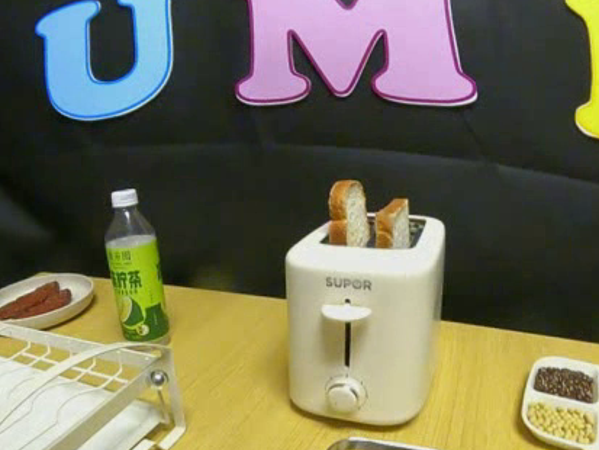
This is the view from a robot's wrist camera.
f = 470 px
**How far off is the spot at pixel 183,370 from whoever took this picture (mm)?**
478

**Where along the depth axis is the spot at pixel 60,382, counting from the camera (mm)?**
429

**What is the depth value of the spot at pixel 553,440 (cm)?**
32.0

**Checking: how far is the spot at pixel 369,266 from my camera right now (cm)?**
35.7

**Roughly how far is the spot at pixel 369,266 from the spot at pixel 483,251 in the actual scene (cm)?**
38.2

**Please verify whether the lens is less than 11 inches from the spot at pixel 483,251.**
No.

